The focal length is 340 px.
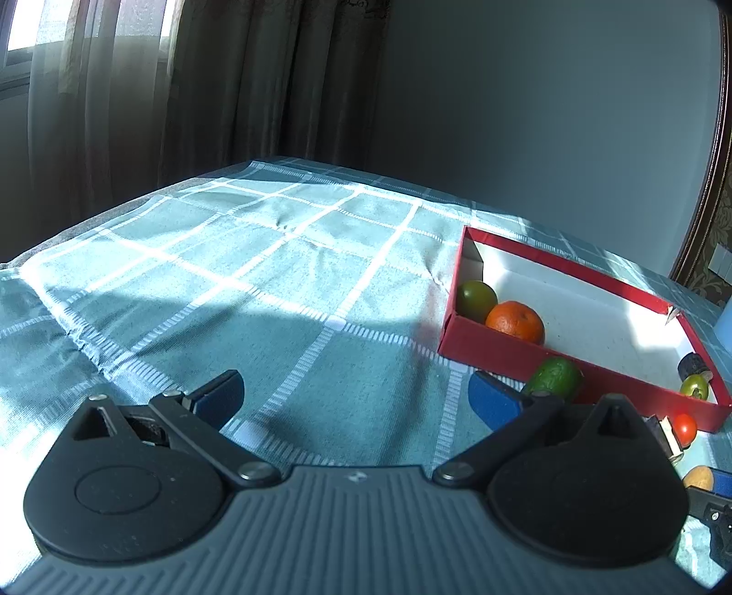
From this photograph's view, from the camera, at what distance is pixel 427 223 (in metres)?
0.433

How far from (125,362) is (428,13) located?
1.378 meters

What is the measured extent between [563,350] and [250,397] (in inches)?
9.40

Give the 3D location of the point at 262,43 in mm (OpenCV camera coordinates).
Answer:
(-233, -607, 656)

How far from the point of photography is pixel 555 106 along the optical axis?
0.862m

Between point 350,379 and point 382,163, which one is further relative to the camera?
point 382,163

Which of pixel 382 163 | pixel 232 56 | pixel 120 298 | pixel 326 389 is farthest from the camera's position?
pixel 382 163

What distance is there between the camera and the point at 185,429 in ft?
0.240

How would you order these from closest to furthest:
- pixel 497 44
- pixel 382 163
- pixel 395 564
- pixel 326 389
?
pixel 395 564 < pixel 326 389 < pixel 497 44 < pixel 382 163

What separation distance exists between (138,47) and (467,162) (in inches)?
42.38

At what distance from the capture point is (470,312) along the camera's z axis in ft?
0.776

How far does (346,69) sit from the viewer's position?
3.310ft

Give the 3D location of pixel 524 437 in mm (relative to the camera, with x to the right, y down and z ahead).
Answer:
(41, 36, 71)

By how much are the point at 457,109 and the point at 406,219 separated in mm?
879

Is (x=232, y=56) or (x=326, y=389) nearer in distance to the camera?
(x=326, y=389)

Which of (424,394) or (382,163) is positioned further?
(382,163)

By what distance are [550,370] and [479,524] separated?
0.500 ft

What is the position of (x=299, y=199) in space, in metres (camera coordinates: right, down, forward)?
(-0.075, -0.119, 0.432)

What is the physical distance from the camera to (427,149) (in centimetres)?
116.9

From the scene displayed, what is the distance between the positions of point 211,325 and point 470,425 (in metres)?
0.169

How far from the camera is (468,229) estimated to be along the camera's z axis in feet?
1.158

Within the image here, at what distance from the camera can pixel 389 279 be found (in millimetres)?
294

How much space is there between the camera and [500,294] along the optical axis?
0.302 meters
